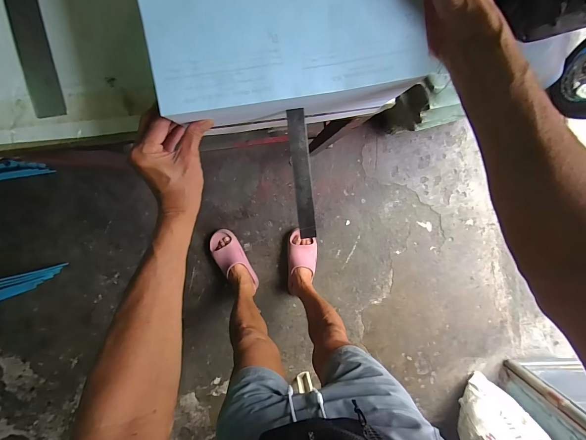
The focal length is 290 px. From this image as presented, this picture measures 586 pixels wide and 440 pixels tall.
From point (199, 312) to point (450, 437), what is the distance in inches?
53.20

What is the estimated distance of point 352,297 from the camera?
129.9 cm

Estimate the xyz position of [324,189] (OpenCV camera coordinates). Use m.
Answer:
(0.134, -0.128, 1.223)

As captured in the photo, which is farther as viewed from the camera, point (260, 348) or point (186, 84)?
point (260, 348)

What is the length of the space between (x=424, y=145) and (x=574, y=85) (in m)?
1.086

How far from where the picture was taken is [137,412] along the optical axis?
0.866 ft

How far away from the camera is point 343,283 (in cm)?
128.7

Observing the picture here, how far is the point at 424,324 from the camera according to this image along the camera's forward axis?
135.6 cm

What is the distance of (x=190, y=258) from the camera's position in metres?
1.231

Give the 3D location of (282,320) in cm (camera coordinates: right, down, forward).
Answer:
(-4.5, 44.7, 130.1)

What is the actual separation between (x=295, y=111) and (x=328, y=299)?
3.454ft

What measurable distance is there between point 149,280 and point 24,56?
1.156 ft

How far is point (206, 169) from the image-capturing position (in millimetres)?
1156

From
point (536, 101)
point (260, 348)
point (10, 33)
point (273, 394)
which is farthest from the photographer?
point (260, 348)

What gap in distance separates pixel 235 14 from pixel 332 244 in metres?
1.038

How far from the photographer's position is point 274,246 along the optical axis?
1247mm

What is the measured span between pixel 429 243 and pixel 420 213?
144 mm

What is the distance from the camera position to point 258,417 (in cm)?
53.9

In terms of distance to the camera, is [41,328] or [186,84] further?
[41,328]

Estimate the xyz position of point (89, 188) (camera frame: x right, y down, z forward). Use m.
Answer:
(-0.810, -0.125, 1.163)

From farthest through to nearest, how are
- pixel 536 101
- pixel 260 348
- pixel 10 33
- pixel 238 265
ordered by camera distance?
pixel 238 265, pixel 260 348, pixel 10 33, pixel 536 101

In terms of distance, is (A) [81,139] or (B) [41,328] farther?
(B) [41,328]

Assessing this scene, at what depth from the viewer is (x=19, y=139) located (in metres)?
0.400
